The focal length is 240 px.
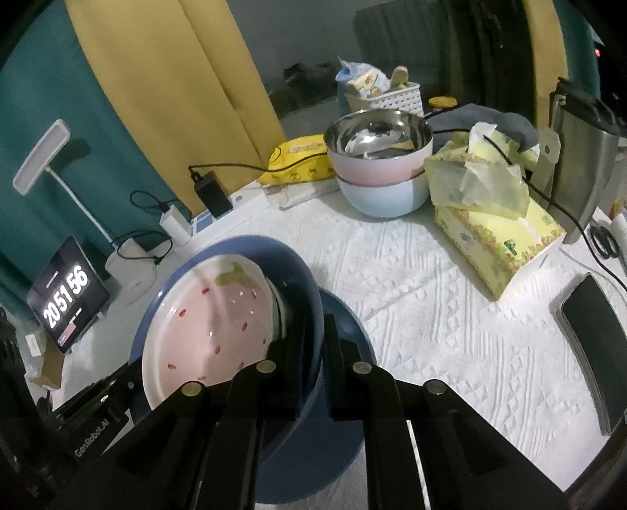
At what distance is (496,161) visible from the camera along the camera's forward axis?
14.2 cm

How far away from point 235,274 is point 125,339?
0.321m

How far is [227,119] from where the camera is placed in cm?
31.7

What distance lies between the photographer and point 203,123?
1.005 ft

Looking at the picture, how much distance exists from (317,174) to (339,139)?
9.5cm

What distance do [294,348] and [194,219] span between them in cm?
39.7

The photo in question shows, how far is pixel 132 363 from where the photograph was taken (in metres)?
0.135

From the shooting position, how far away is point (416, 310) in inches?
7.77

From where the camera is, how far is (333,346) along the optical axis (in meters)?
0.090

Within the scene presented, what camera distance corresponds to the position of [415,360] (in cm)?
17.0

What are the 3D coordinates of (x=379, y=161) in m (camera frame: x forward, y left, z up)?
(0.194, -0.060, 0.083)

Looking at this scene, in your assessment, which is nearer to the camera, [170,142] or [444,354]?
[444,354]

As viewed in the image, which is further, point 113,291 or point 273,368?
point 113,291

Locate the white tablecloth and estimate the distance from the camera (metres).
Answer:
(431,298), 0.198 metres

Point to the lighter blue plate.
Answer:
(349,334)

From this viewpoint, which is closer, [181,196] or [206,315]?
[206,315]

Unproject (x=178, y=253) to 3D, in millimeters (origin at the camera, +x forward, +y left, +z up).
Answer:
(396, 240, 5)

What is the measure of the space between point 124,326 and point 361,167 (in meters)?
0.446

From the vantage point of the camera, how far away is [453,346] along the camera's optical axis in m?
0.163
